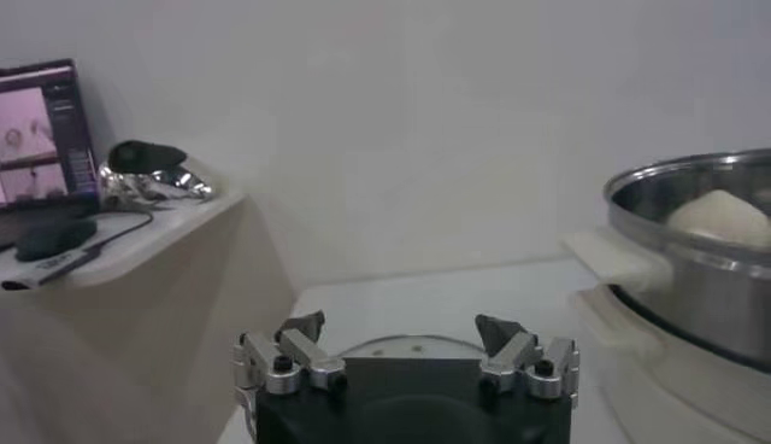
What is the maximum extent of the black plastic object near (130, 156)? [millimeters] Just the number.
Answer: 120
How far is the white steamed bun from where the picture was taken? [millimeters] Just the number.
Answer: 344
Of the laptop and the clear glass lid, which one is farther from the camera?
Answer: laptop
